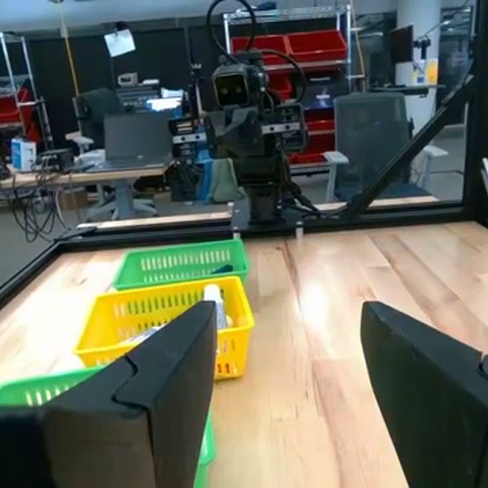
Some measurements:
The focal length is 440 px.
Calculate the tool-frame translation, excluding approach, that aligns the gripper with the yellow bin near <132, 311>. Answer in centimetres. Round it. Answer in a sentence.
Move 14 cm to the left and 16 cm down.

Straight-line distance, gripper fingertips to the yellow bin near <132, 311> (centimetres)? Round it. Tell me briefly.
Looks like 38 cm.

